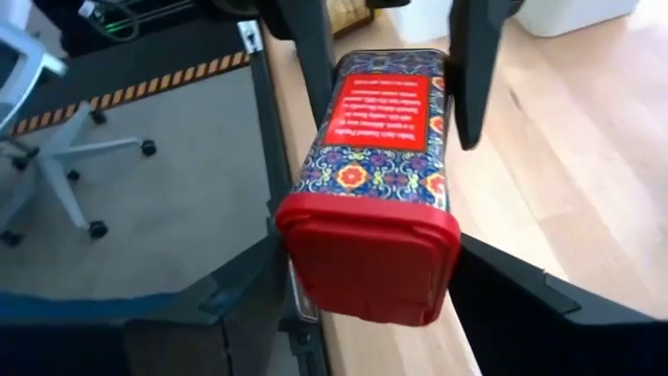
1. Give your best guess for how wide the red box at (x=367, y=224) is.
Around 4 cm, I'd say.
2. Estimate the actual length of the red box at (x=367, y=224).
Roughly 9 cm.
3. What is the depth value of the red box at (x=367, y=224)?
Roughly 8 cm.
